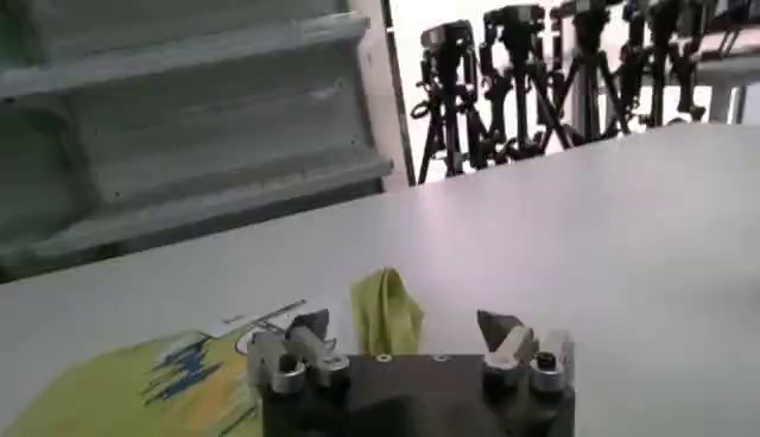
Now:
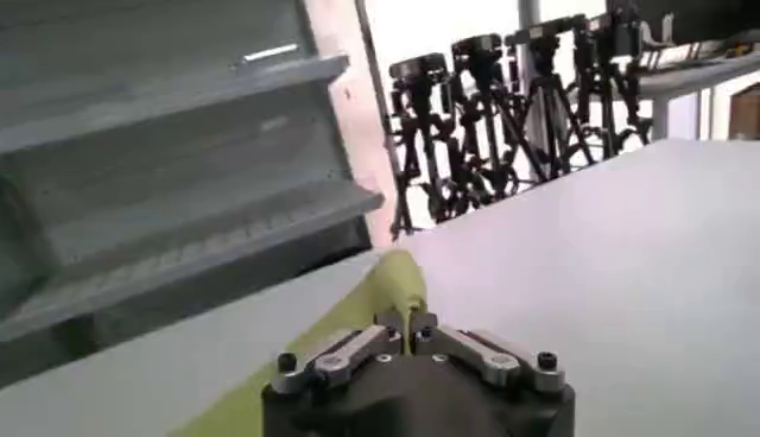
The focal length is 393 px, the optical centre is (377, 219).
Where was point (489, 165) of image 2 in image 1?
[516, 144]
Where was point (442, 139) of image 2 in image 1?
[462, 111]
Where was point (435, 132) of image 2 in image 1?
[459, 104]
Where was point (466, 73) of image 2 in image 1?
[498, 44]
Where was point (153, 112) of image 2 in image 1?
[180, 63]
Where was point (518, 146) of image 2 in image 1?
[552, 130]
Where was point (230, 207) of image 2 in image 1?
[256, 162]
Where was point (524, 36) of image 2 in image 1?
[570, 8]
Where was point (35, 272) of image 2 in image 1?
[81, 203]
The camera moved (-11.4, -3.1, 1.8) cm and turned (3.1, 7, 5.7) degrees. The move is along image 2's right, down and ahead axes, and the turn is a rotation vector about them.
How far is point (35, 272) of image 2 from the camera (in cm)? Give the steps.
In image 1: (81, 203)
Lens distortion: small
Corrected for the turn = (81, 203) rotated by (-3.1, -7, -5.7) degrees = (-2, 259)
Shift in x = -2 − 35 = -37 px
Pixels from centre = -2 − 377 = -379 px
Depth = (focal length × move right − pixels from centre × move ahead) ÷ shift = (393 × (-11.4) − (-379) × 1.8) ÷ (-37) = (-4480.2 − (-682.2)) ÷ (-37) = -3798 ÷ (-37) = 102.6 cm
